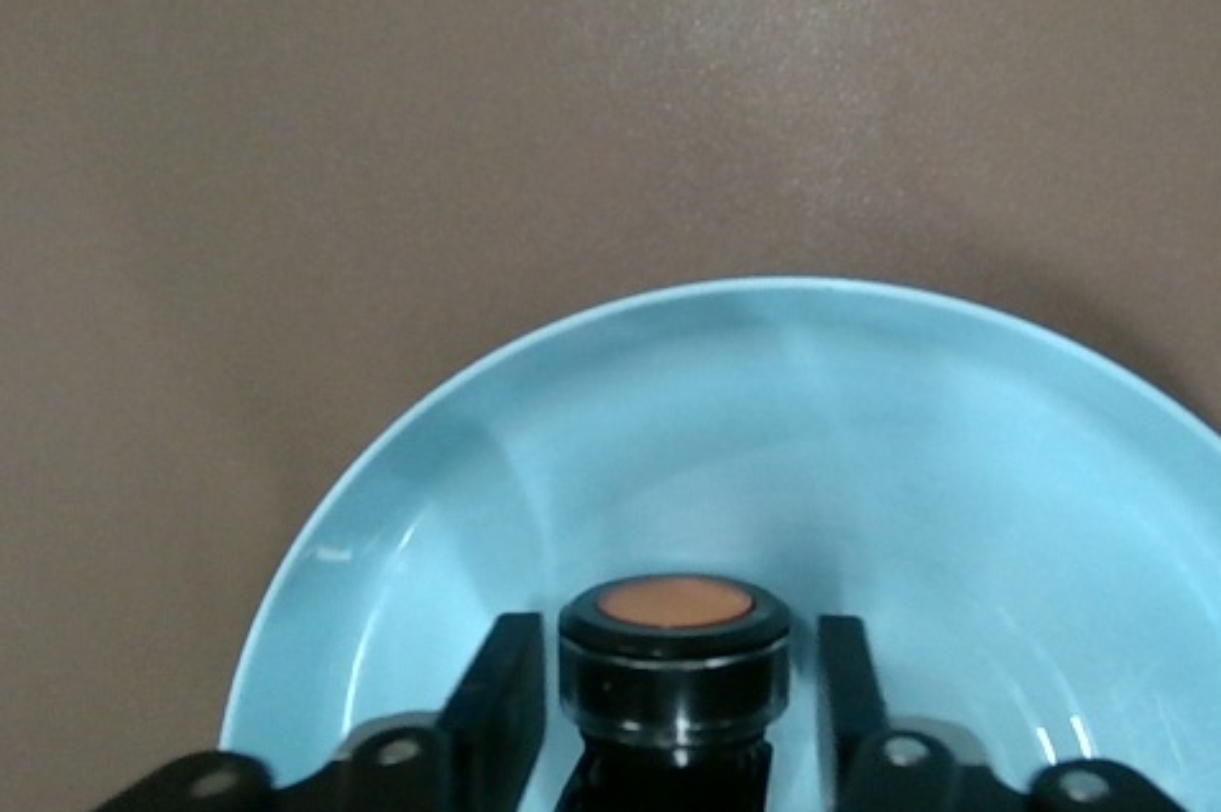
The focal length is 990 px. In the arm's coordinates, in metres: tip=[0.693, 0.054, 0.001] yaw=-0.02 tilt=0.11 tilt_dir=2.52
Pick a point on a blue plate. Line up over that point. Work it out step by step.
Blue plate: at (987, 471)
Going straight down, the gripper lands at: (676, 704)
Offset right in the image: about 0.051 m
Offset up in the image: about 0.039 m
Image right, in the arm's axes = (cos(yaw), sin(yaw)) = (cos(-0.02), sin(-0.02)) = (1.000, -0.020)
Image up, in the arm's axes = (-sin(yaw), cos(yaw)) = (0.020, 1.000)
Move = offset right * image right + offset up * image up = 0.051 * (1.000, -0.020) + 0.039 * (0.020, 1.000) = (0.052, 0.038) m
Target = tip + move = (0.693, 0.054) + (0.052, 0.038) = (0.745, 0.092) m
Length of the move = sqrt(0.052^2 + 0.038^2) = 0.064 m
Already lined up (within 0.02 m)? 0.064 >= 0.02, so no
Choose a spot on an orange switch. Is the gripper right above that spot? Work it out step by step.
Orange switch: at (673, 657)
Going straight down, the gripper lands at: (676, 704)
Offset right in the image: about 0.005 m
Offset up in the image: about 0.018 m
Image right, in the arm's axes = (cos(yaw), sin(yaw)) = (cos(-0.02), sin(-0.02)) = (1.000, -0.020)
Image up, in the arm's axes = (-sin(yaw), cos(yaw)) = (0.020, 1.000)
Move = offset right * image right + offset up * image up = 0.005 * (1.000, -0.020) + 0.018 * (0.020, 1.000) = (0.005, 0.018) m
Target = tip + move = (0.693, 0.054) + (0.005, 0.018) = (0.698, 0.072) m
Length of the move = sqrt(0.005^2 + 0.018^2) = 0.019 m
Lined up (within 0.02 m)? 0.019 < 0.02, so yes
